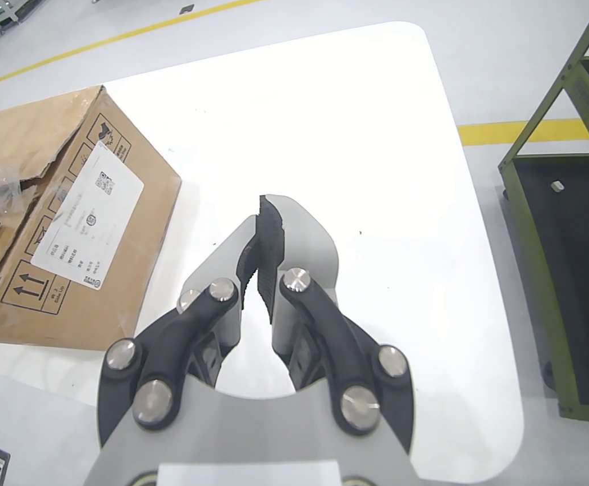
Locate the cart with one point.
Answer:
(580, 200)

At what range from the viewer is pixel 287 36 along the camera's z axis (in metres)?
1.50

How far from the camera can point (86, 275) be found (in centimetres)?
23.9

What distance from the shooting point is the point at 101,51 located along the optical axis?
189.8cm

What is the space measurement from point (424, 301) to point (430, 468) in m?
0.13

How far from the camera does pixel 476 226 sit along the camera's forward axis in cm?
28.6

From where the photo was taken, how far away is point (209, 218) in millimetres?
345

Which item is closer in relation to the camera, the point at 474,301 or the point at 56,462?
the point at 474,301

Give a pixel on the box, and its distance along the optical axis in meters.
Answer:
(21,130), 0.233 meters

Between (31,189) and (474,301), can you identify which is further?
(474,301)

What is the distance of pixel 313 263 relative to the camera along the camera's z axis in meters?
0.10

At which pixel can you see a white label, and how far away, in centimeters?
(88, 210), 23.6 centimeters

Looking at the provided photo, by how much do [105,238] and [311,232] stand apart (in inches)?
9.90

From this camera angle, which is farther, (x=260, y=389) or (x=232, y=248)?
(x=260, y=389)

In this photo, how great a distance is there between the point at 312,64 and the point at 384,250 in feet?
1.12

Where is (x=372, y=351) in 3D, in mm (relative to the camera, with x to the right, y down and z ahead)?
(20, 28, 77)

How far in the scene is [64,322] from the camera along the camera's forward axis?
22.0 cm

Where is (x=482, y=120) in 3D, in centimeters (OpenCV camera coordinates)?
(71.2, -45.9, 102.9)

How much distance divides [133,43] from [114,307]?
2510mm

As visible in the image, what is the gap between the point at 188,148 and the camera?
404 millimetres
